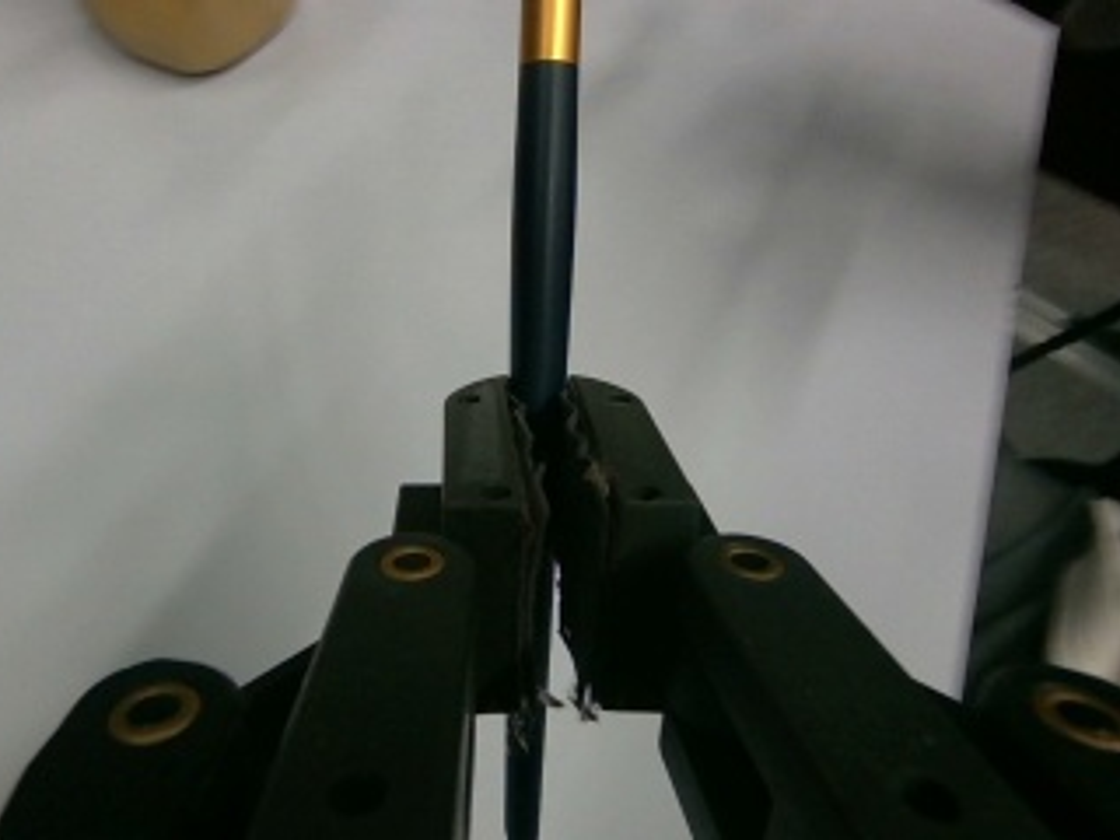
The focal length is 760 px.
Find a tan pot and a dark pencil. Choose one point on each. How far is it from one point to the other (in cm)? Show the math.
Tan pot: pixel (187, 33), depth ~ 25.9 cm
Dark pencil: pixel (540, 194), depth ~ 8.5 cm
Offset across the image ~ 15.0 cm
Depth offset = 25.9 - 8.5 = 17.4 cm
Total distance = sqrt(offset across the image**2 + depth offset**2) = sqrt(15.0**2 + 17.4**2) = 23.0 cm
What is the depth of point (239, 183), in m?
0.260
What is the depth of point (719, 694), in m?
0.063
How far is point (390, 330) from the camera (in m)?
0.245
